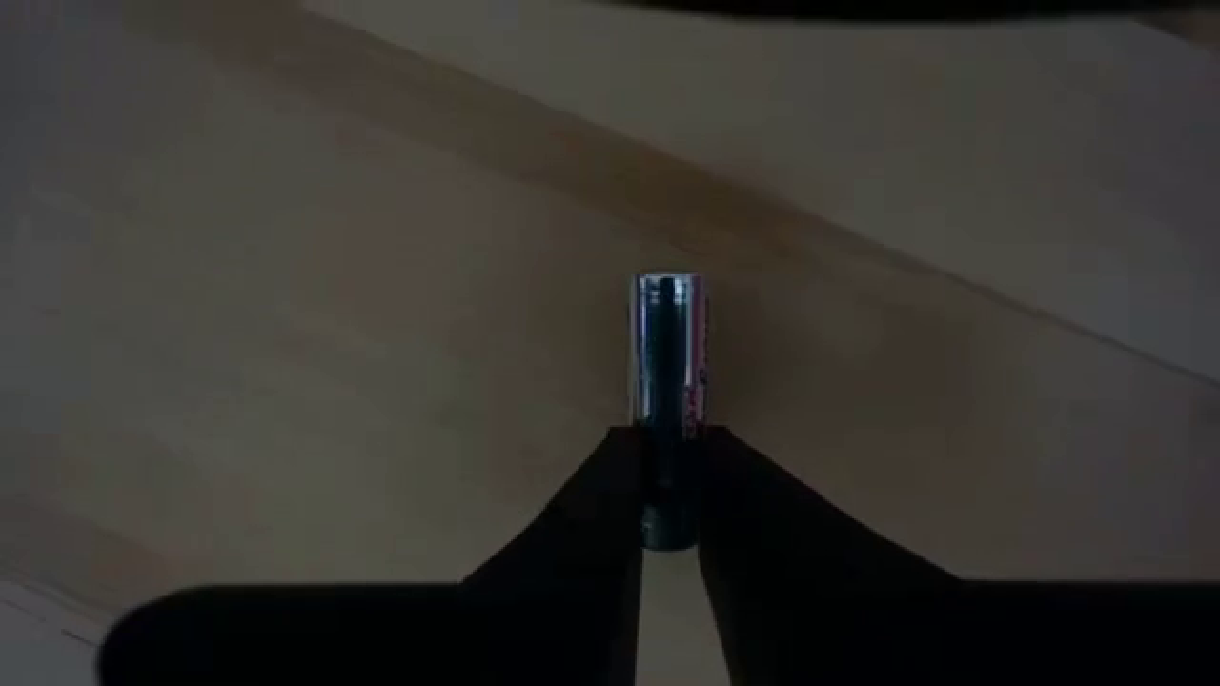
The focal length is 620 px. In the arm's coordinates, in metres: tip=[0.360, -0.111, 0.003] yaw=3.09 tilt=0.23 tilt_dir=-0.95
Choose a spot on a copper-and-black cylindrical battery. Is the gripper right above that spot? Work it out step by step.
Copper-and-black cylindrical battery: pixel (668, 294)
Spot straight below the gripper: (671, 456)
Gap right in the image ≈ -0.001 m
Gap up in the image ≈ 0.030 m
Image right, in the arm's axes = (cos(yaw), sin(yaw)) = (cos(3.09), sin(3.09)) = (-0.999, 0.052)
Image up, in the arm's axes = (-sin(yaw), cos(yaw)) = (-0.052, -0.999)
Move = gap right × image right + gap up × image up = -0.001 × (-0.999, 0.052) + 0.030 × (-0.052, -0.999) = (-0.001, -0.030) m
Goal = tip + move = (0.360, -0.111) + (-0.001, -0.030) = (0.359, -0.141) m
Length of the move = √((-0.001)² + (-0.030)²) = 0.030 m
Lined up (within 0.02 m)? 0.030 ≥ 0.02, so no
